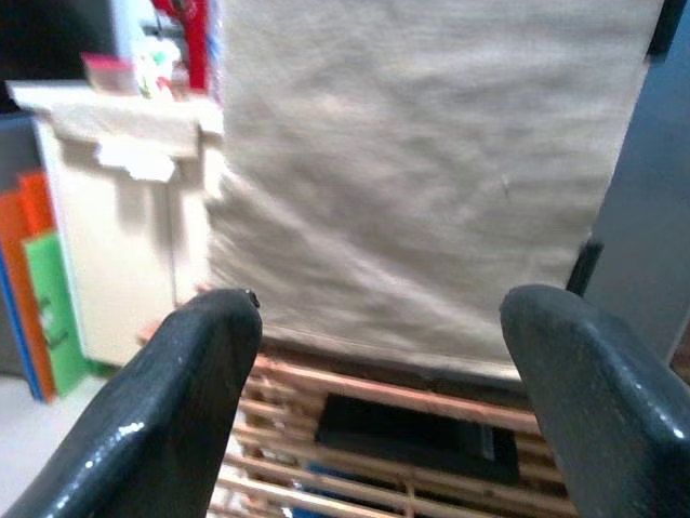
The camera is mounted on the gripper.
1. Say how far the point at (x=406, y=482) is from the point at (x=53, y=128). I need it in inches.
Roughly 36.3 inches
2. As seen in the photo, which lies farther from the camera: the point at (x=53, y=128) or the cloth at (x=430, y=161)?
The point at (x=53, y=128)
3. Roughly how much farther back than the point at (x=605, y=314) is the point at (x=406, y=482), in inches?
Roughly 15.7 inches
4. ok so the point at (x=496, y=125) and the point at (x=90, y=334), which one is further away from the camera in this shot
The point at (x=90, y=334)
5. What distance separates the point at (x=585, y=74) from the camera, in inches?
Roughly 10.0 inches
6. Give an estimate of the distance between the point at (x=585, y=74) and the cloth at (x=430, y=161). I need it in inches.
Roughly 4.0 inches
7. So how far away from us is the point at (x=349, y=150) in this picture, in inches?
Roughly 11.9 inches
